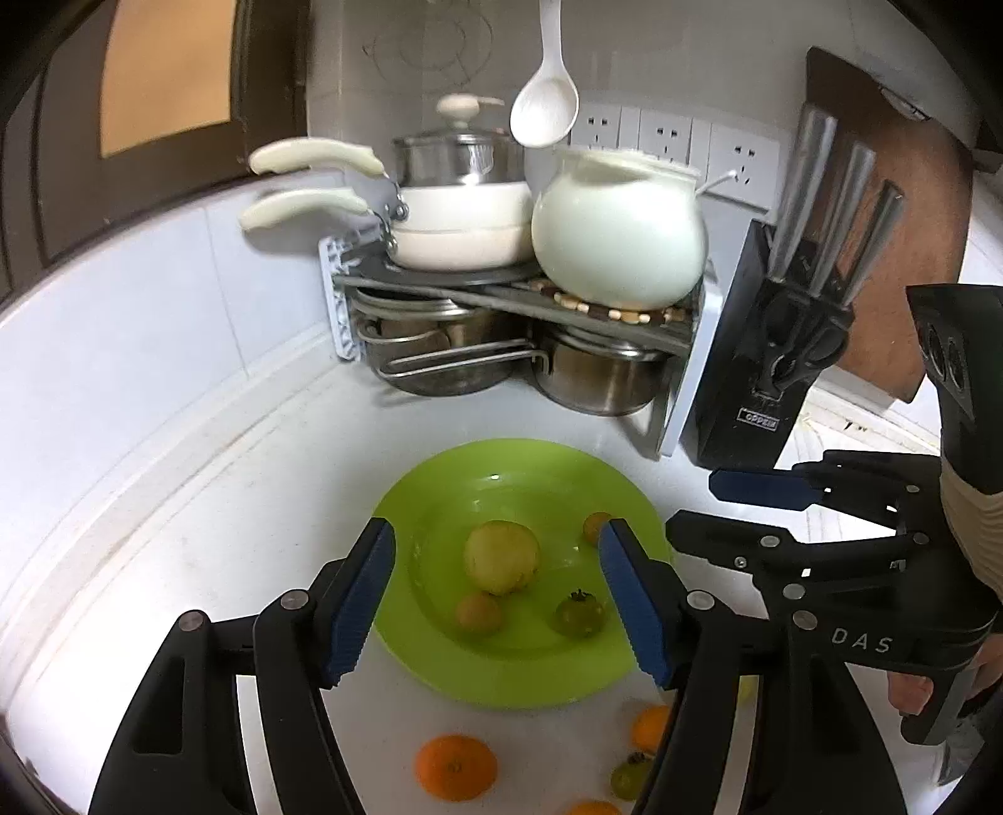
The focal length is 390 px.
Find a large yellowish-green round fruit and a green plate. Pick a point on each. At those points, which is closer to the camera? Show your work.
Large yellowish-green round fruit: pixel (499, 550), depth: about 22.2 cm
Green plate: pixel (538, 485), depth: about 31.5 cm
Depths: 22.2 < 31.5
Closer to the camera: large yellowish-green round fruit
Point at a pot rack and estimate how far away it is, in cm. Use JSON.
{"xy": [350, 261], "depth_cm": 39.2}
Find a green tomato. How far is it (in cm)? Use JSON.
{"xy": [580, 618], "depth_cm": 20.7}
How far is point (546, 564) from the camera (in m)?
0.261
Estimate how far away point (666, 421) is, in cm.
32.6
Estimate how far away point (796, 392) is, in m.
0.265
